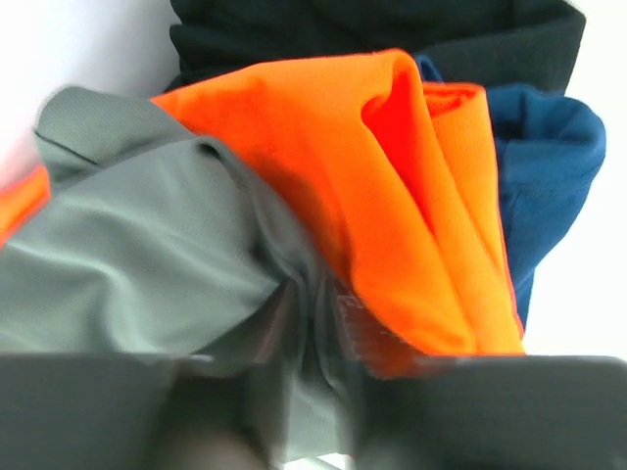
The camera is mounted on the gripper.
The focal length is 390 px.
Given the surface at 380,223 and the surface at 304,371, the farther one from the lens is the surface at 304,371.
Given the grey shirt at 147,255 and the surface at 244,65, the farther one from the lens is the surface at 244,65.
Given the surface at 70,397 and the surface at 73,123, the farther one from the lens is the surface at 73,123.
Given the surface at 418,40 and the surface at 424,211, the farther one from the lens is the surface at 418,40.
